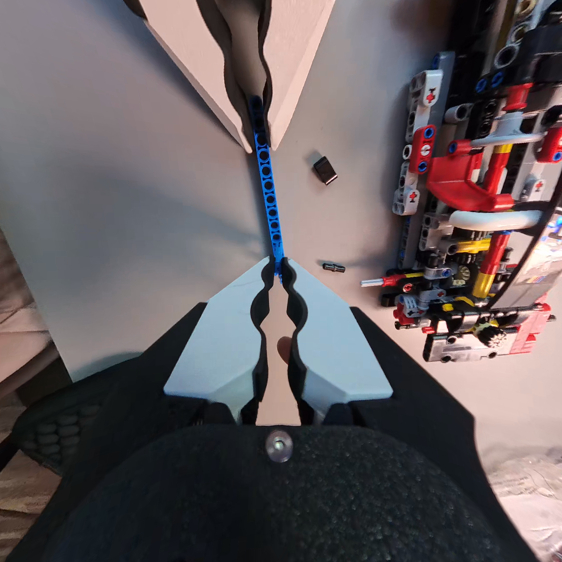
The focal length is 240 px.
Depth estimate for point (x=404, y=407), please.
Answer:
0.061 m.
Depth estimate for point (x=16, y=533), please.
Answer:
1.563 m.
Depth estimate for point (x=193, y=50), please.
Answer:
0.086 m.
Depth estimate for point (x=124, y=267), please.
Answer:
0.163 m.
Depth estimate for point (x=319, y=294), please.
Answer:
0.101 m.
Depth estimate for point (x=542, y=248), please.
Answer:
0.105 m.
